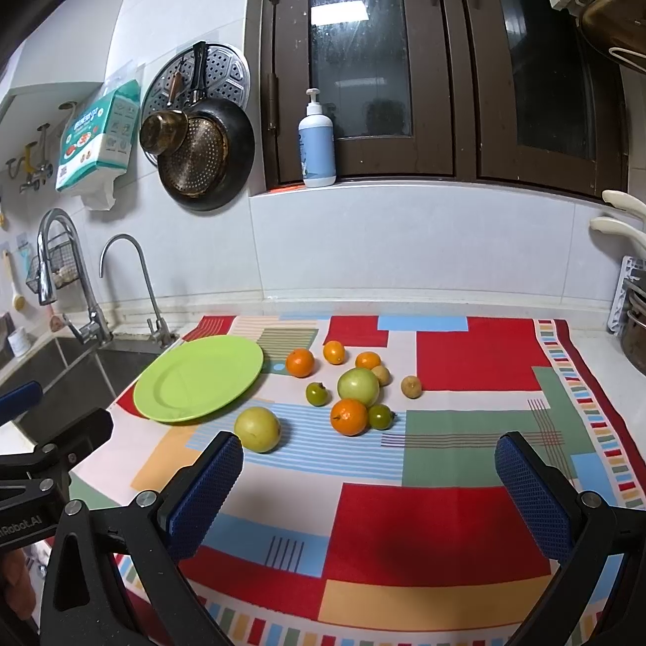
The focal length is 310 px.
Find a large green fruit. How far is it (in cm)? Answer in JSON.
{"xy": [359, 386], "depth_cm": 34.5}
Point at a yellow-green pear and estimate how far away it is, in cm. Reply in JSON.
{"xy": [257, 429], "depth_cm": 28.8}
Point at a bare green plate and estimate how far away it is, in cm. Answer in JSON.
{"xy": [199, 376], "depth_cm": 42.3}
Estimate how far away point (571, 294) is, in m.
0.502
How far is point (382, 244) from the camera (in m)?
0.510
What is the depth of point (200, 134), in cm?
38.4
